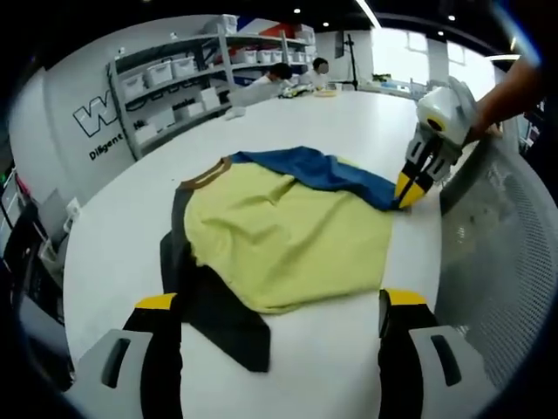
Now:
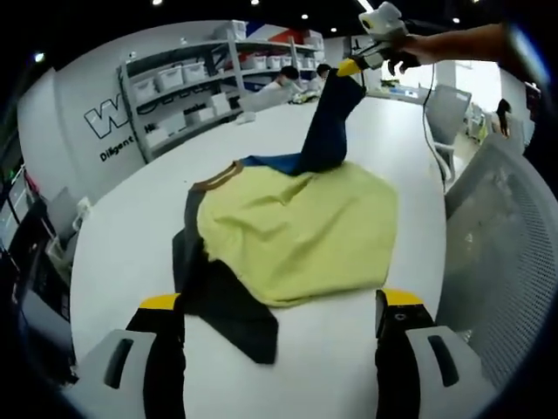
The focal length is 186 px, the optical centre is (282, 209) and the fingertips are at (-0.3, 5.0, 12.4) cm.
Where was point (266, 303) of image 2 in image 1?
[257, 310]
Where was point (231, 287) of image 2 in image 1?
[221, 294]
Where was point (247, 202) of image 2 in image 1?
[235, 202]
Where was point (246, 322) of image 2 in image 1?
[237, 330]
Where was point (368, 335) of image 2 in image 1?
[365, 340]
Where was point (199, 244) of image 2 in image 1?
[186, 248]
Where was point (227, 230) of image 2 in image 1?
[215, 232]
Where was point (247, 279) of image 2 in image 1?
[236, 286]
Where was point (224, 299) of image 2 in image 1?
[214, 306]
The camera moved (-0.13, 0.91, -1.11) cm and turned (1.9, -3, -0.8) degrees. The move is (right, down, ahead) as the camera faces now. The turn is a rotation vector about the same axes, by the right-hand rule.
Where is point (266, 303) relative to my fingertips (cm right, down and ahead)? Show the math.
Match in image 1: (257, 310)
Lens distortion: too large to triangulate
Depth by eye ≈ 17.2 cm
Right of the camera ≈ -1.7 cm
Down from the camera ≈ 9.6 cm
From the fingertips = (right, down, depth) - fingertips = (-1.7, 9.6, 17.2) - (-0.3, 5.0, 12.4) = (-1.4, 4.6, 4.8) cm
Between the fingers? no
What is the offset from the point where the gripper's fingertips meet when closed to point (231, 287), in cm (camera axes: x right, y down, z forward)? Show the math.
Match in image 1: (221, 294)
Lens distortion: too large to triangulate
Depth by eye ≈ 18.9 cm
Right of the camera ≈ -5.7 cm
Down from the camera ≈ 8.8 cm
From the fingertips = (right, down, depth) - fingertips = (-5.7, 8.8, 18.9) - (-0.3, 5.0, 12.4) = (-5.4, 3.8, 6.5) cm
Between the fingers? no
